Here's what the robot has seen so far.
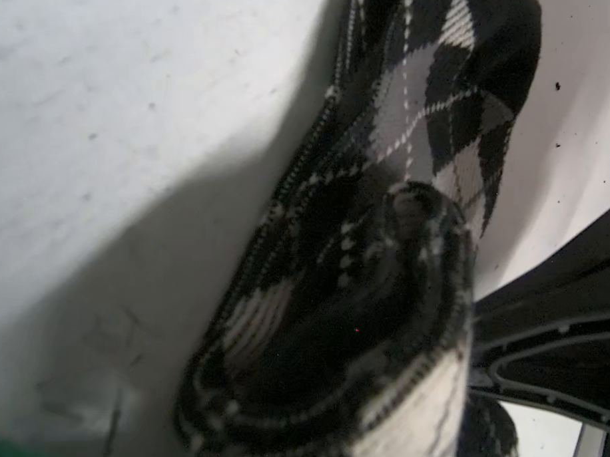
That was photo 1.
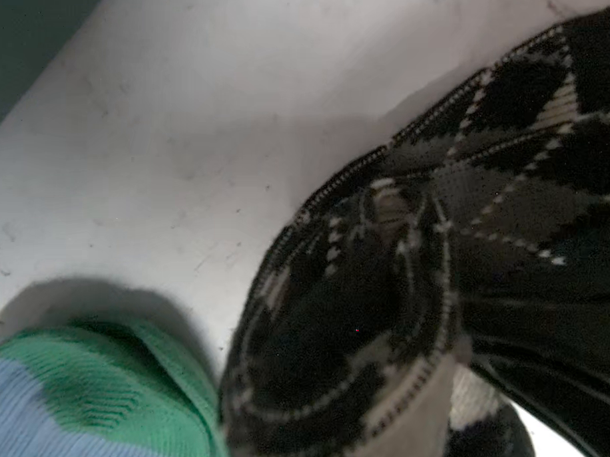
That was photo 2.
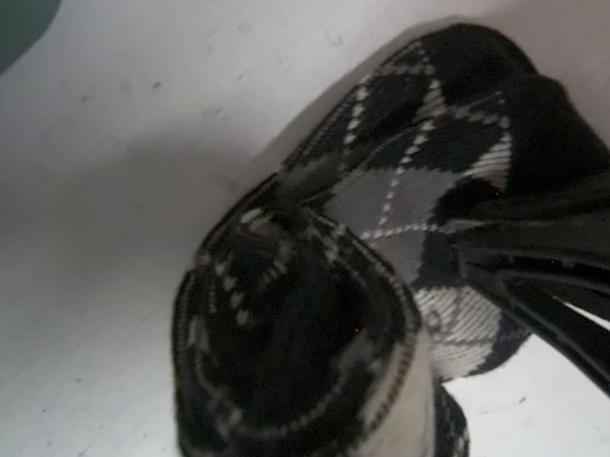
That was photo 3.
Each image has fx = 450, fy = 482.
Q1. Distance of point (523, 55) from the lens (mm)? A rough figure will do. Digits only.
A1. 115

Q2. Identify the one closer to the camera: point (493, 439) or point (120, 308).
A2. point (120, 308)

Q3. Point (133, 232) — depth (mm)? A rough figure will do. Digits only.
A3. 117

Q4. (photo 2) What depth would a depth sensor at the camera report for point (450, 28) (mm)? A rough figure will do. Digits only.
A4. 101

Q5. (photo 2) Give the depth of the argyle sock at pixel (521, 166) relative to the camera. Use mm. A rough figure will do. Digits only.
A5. 94

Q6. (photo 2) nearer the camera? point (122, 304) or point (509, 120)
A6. point (509, 120)

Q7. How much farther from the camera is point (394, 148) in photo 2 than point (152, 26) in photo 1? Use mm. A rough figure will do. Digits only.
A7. 30

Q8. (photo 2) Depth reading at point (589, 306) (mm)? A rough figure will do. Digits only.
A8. 71

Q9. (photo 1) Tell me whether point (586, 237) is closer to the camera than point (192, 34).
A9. No.

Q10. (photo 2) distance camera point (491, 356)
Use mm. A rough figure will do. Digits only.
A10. 90

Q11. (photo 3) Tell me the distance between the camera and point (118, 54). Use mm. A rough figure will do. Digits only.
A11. 106

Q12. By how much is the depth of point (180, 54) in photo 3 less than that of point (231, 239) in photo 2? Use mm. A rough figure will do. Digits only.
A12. 27

